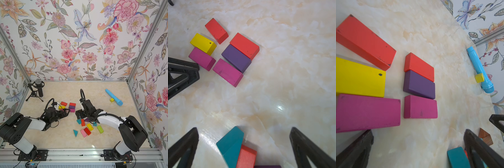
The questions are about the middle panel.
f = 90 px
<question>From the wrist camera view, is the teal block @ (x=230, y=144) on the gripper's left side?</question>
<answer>Yep.</answer>
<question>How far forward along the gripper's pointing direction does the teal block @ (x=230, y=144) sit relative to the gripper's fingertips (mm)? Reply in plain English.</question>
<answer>Only counting the approach direction, the teal block @ (x=230, y=144) is forward of the fingertip plane by 25 millimeters.</answer>
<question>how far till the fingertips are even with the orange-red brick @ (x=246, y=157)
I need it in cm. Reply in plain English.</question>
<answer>The gripper's remaining advance to be level with the orange-red brick @ (x=246, y=157) is 1.7 centimeters.</answer>
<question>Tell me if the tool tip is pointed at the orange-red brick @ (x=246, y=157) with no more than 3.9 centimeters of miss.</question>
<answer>Nope.</answer>
